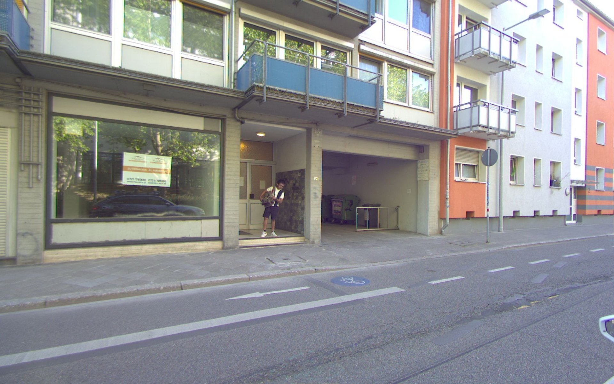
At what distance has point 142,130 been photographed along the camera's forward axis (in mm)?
8042

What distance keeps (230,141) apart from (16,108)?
4.18 meters

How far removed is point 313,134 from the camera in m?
9.47

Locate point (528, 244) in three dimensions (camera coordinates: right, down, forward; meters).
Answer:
(7.50, 1.63, 10.77)

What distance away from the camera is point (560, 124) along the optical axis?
56.7 feet

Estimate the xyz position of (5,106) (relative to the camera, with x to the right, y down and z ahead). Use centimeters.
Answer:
(-585, -164, 607)

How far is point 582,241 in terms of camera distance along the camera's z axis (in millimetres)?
11468

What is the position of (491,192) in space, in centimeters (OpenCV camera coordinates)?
(806, -6, 1398)

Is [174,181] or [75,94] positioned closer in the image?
[75,94]

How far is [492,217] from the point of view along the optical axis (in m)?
14.4

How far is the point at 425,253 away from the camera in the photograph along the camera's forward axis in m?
8.54

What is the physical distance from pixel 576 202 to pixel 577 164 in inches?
86.2

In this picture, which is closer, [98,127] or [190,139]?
[98,127]

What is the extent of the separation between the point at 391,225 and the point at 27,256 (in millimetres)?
11691

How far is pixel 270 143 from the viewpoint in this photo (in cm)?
1164

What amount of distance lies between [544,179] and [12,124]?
20.7m

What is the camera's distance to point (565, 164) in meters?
17.6

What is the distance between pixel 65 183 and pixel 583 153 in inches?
1022

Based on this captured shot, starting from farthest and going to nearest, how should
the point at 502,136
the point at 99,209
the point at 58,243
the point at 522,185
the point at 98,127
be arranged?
the point at 99,209 → the point at 522,185 → the point at 502,136 → the point at 98,127 → the point at 58,243

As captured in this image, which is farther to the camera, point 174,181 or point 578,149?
point 578,149

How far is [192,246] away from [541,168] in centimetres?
1728

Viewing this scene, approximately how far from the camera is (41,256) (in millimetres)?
6352

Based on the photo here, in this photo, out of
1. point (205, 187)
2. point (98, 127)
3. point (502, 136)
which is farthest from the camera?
point (502, 136)
